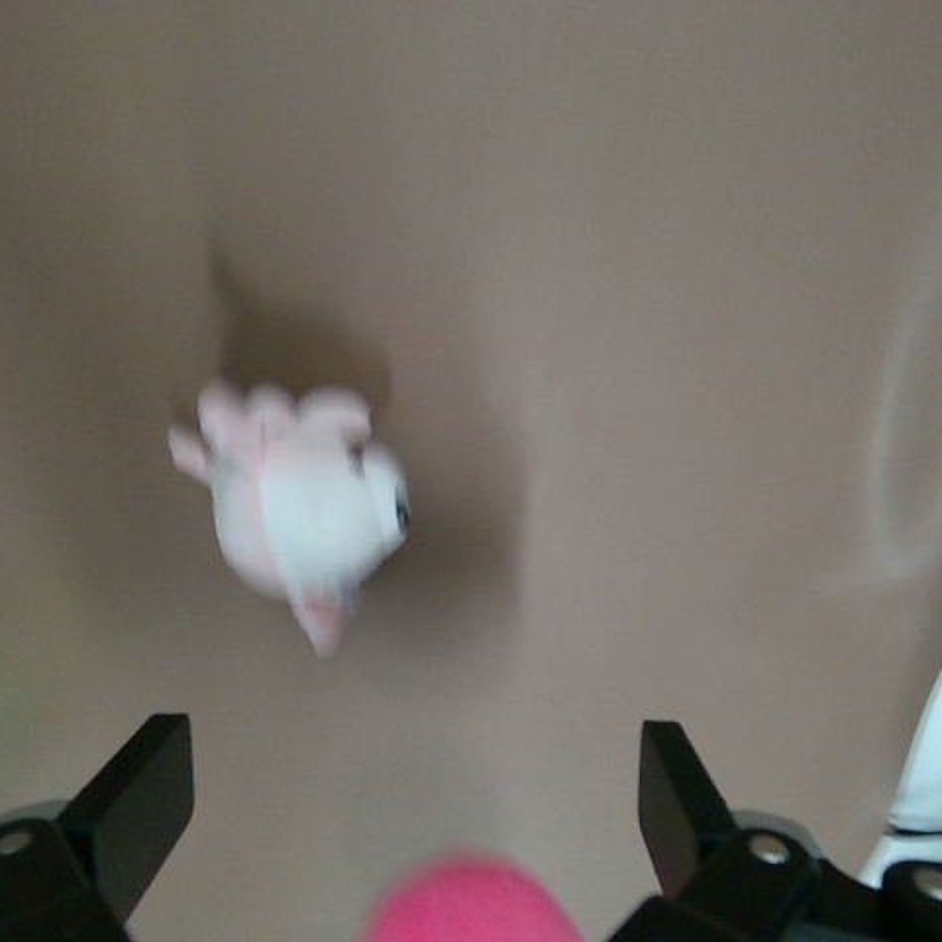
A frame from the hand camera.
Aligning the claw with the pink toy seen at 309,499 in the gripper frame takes 80mm to the left and 27mm up.
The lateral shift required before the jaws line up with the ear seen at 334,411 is 78mm to the left.
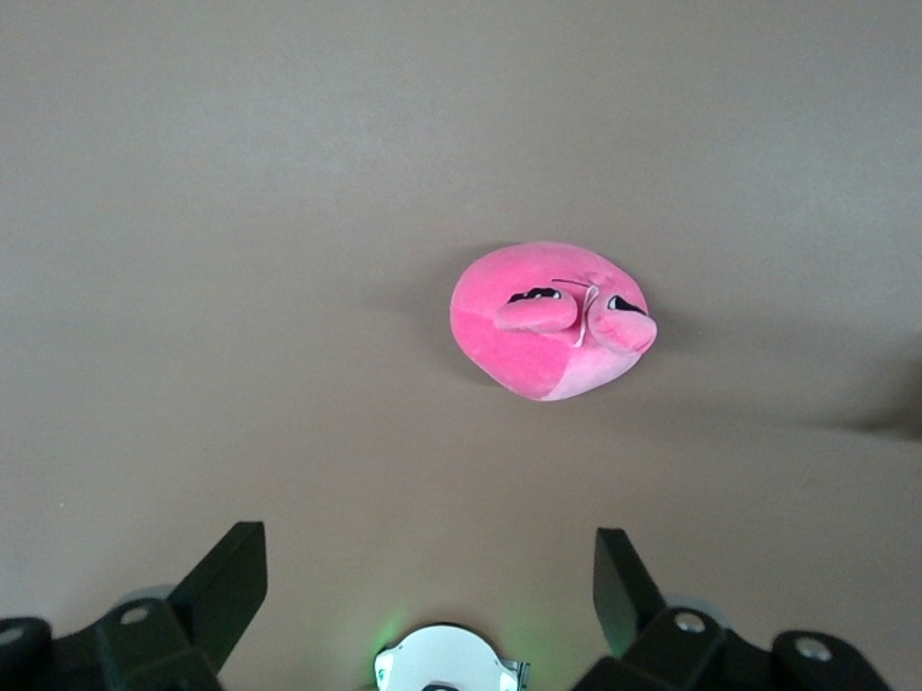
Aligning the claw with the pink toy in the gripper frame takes 71mm to the right and 66mm up.
